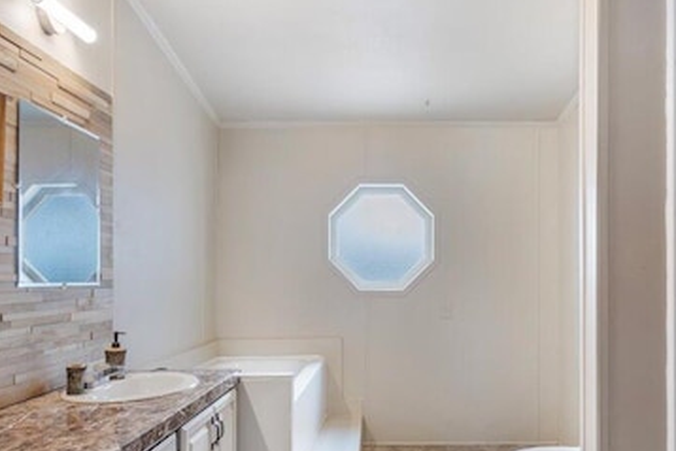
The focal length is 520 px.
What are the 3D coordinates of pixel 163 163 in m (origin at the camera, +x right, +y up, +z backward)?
(-0.94, 0.32, -3.09)

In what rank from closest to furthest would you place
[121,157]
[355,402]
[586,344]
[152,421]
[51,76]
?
[586,344] < [152,421] < [51,76] < [121,157] < [355,402]

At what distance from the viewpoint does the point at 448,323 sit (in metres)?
3.82

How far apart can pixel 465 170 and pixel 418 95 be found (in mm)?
721

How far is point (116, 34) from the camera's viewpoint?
8.51 ft

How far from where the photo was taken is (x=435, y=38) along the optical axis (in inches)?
116

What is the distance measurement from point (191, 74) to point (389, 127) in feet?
4.63

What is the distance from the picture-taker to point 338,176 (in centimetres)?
407

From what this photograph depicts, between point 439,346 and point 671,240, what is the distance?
286 centimetres

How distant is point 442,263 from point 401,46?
5.23 ft

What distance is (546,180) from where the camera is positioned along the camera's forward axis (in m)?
3.85

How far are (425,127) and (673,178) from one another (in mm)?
2973

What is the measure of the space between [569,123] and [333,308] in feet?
7.15

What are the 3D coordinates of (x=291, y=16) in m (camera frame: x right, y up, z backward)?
(-0.21, 1.03, -2.82)

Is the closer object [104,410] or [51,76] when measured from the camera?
[104,410]

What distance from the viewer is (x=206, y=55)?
10.8ft

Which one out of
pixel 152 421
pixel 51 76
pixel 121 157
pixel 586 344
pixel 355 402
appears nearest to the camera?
pixel 586 344

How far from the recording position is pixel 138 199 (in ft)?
9.02

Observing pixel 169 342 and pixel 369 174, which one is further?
pixel 369 174

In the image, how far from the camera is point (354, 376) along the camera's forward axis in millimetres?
3846

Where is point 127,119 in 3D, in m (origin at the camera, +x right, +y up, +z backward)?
(-0.95, 0.47, -2.66)

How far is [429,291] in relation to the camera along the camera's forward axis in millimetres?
3871
